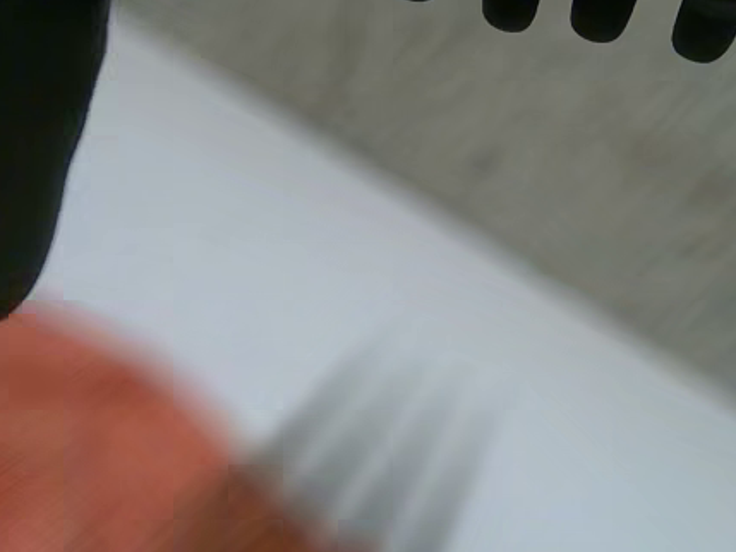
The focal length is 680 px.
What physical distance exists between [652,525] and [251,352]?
10.05 inches

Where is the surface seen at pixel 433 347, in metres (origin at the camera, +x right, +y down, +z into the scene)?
(0.044, 0.048, 0.455)

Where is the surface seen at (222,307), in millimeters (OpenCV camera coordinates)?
(-82, 18, 385)

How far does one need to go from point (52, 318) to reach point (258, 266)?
0.469 feet

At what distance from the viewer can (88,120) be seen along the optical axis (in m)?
0.501

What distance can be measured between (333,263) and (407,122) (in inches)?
9.30

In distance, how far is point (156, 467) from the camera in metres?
0.280

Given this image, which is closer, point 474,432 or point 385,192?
point 474,432

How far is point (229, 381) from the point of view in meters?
0.339

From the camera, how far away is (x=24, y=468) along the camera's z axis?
0.255 meters

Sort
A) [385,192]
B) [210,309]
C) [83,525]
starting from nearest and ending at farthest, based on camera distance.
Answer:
[83,525] → [210,309] → [385,192]

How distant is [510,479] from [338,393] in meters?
0.106

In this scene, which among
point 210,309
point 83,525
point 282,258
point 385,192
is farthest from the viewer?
point 385,192

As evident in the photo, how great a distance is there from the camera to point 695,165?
0.574 m

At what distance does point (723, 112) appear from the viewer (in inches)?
21.77

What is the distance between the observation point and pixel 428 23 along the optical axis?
62.7 cm

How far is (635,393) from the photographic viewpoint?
1.757 ft

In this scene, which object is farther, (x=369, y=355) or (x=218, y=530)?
(x=369, y=355)

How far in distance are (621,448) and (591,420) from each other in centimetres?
2.7

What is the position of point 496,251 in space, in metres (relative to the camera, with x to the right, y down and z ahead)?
(0.126, -0.024, 0.658)

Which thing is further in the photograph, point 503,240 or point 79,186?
point 503,240

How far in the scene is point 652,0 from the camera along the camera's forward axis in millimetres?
546

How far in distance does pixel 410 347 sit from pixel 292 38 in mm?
391
